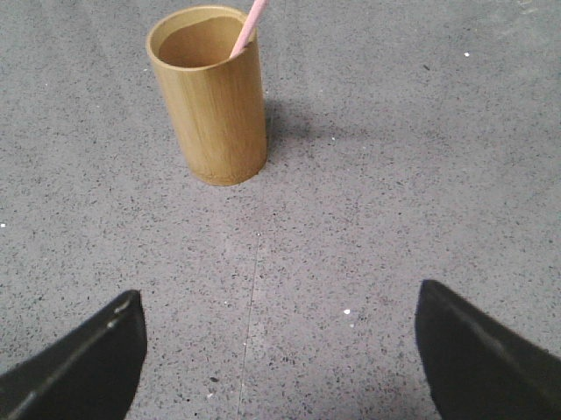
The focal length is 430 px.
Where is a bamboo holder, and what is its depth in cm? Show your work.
Pixel: (213, 91)
Endpoints: (168, 110), (260, 79)
Apparent size = √((260 − 168)² + (110 − 79)²) = 97 px
Real size ≈ 7.6 cm
Distance from the camera = focal length × real size / apparent size = 430 × 7.6 / 97 = 33.7 cm
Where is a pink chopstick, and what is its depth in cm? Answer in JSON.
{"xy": [242, 41], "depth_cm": 30.1}
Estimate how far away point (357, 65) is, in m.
0.50
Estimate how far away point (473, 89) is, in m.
0.46
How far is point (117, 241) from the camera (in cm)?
36.6
